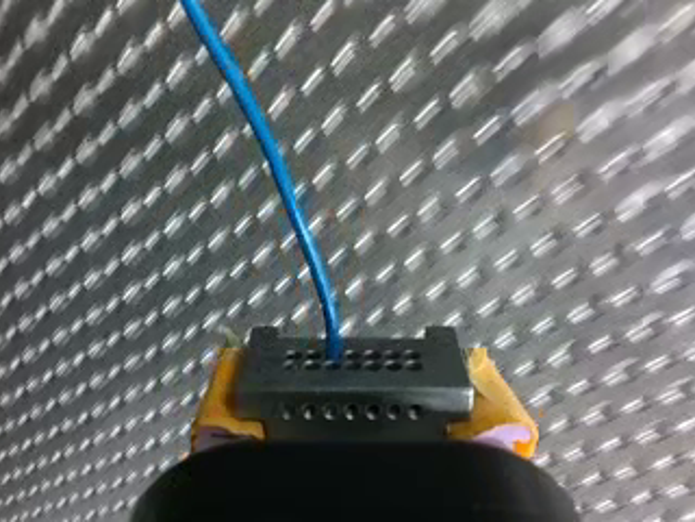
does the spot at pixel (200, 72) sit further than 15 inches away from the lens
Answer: no
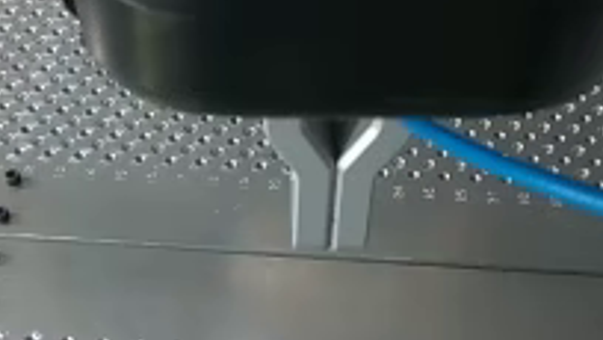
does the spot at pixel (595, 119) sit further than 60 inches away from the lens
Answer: no
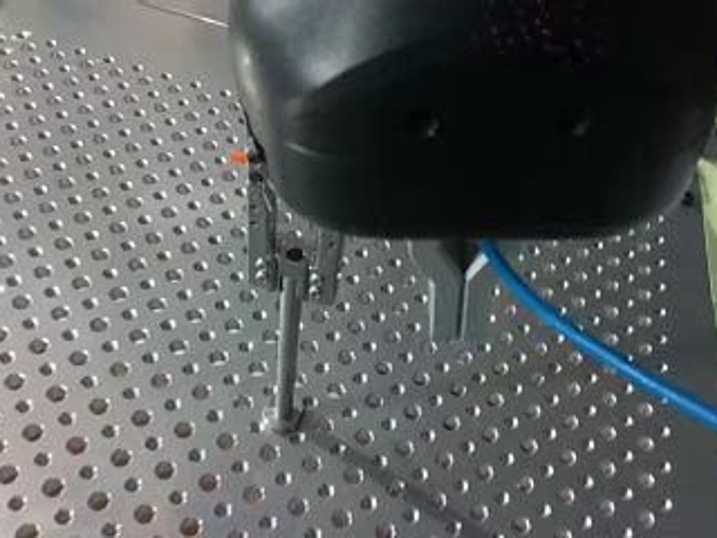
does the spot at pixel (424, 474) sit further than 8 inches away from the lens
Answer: yes
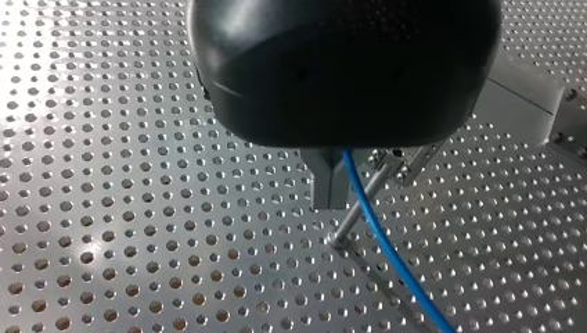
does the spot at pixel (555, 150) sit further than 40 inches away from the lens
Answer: no
